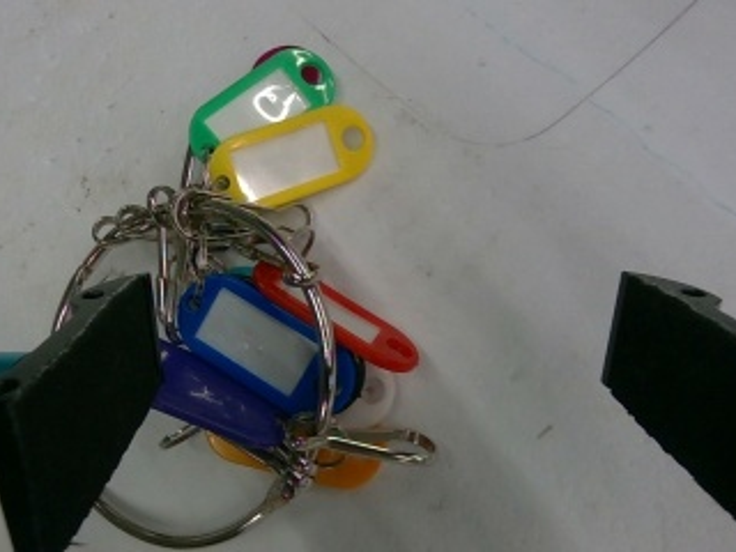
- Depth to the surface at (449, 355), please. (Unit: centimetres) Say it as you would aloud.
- thirteen centimetres
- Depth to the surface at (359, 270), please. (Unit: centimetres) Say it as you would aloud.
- fourteen centimetres
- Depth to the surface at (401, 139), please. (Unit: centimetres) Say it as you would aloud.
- fifteen centimetres
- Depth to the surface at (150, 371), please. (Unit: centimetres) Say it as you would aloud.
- nine centimetres
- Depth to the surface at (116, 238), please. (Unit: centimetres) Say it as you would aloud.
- thirteen centimetres
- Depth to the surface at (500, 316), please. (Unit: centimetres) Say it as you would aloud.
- fourteen centimetres
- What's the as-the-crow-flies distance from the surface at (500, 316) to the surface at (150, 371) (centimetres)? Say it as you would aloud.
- nine centimetres
